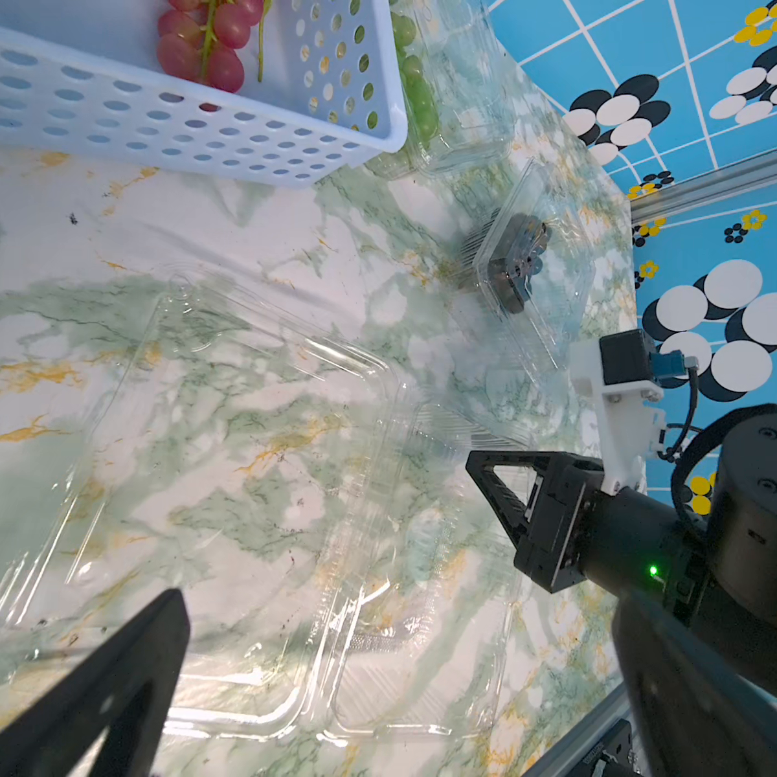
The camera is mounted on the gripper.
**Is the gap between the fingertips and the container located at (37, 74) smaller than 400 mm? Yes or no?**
yes

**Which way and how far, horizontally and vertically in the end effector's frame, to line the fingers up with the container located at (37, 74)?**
left by 113 mm; up by 103 mm

